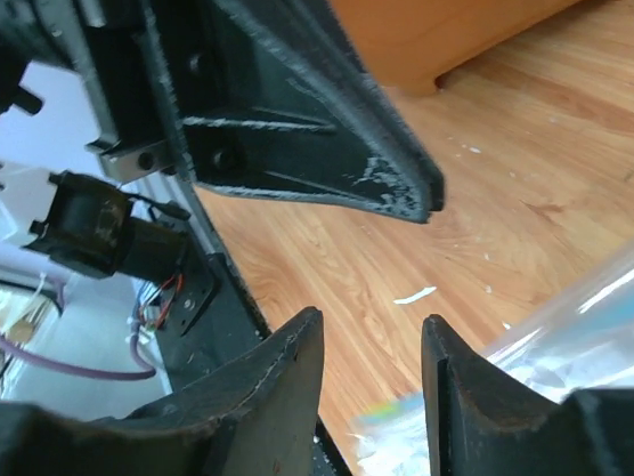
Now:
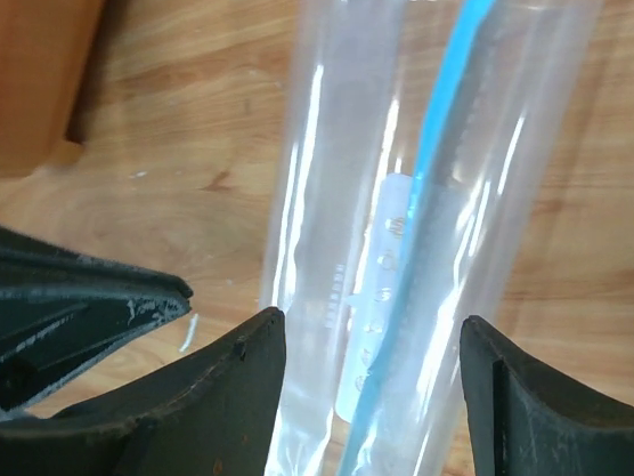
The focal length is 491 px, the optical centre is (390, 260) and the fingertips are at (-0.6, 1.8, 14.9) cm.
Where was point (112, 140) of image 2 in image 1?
[467, 106]
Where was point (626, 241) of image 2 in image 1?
out of view
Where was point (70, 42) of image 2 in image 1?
[514, 23]
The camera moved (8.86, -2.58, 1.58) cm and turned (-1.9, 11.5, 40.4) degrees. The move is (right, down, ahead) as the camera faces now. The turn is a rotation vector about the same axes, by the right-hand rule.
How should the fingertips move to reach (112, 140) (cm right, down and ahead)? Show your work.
Same point in image 1: (467, 106)
Lens distortion: small
With the camera's turn undone = (467, 106) rotated by (1.9, -11.5, -40.4) degrees = (250, 108)
Shift in x = 250 − 112 = 138 px
Pixels from centre = 250 − 390 = -140 px
Depth = (focal length × move right − pixels from centre × move ahead) ÷ shift = (491 × 8.86 − (-140) × 1.58) ÷ 138 = (4350.26 − (-221.2)) ÷ 138 = 4571.46 ÷ 138 = 33.1 cm
Right of the camera ≈ -19.0 cm
Down from the camera ≈ -8.2 cm
From the fingertips = (right, down, depth) − fingertips = (-19.0, -8.2, 33.1) − (-0.6, 1.8, 14.9) = (-18.4, -10.0, 18.2) cm
Between the fingers? no
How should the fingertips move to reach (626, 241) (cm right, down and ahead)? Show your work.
Same point in image 1: out of view, so can't triangulate
Depth by eye ≈ 16.7 cm
Right of the camera = (x − centre x) × depth ÷ focal length = (626 − 390) × 16.7 ÷ 491 = 8.0 cm
Down from the camera = (y − centre y) × depth ÷ focal length = (241 − 260) × 16.7 ÷ 491 = -0.6 cm
From the fingertips = (right, down, depth) − fingertips = (8.0, -0.6, 16.7) − (-0.6, 1.8, 14.9) = (8.6, -2.4, 1.8) cm
Between the fingers? no
